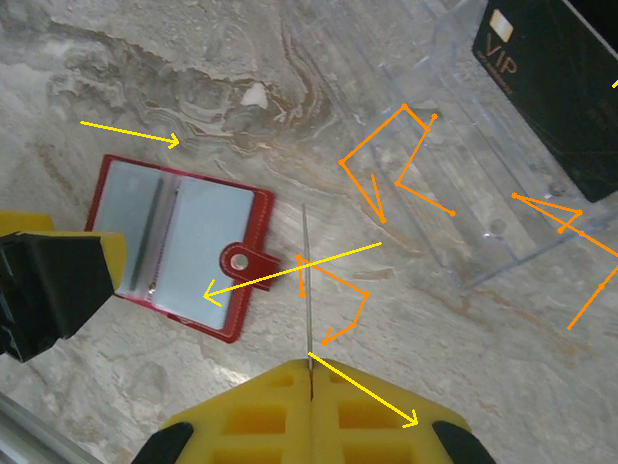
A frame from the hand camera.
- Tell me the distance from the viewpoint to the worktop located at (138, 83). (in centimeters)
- 31.5 cm
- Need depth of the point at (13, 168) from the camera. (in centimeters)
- 36.3 cm
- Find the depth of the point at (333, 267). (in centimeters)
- 23.9 cm
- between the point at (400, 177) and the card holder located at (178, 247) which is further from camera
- the card holder located at (178, 247)
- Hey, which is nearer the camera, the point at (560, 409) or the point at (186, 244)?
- the point at (560, 409)
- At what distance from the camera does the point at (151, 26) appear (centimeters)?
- 31.7 cm
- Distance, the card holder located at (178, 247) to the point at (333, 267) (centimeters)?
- 11.9 cm
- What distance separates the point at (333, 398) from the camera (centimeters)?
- 7.2 cm
